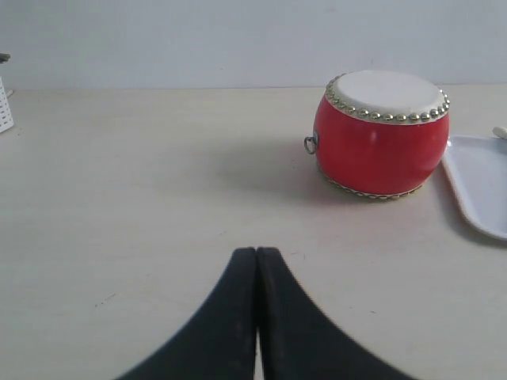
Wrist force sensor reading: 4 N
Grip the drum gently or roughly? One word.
Gently
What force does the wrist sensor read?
4 N
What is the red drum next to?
The red drum is next to a pale grey tray.
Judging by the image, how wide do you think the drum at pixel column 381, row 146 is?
13.3 centimeters
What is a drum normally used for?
Making music by striking it
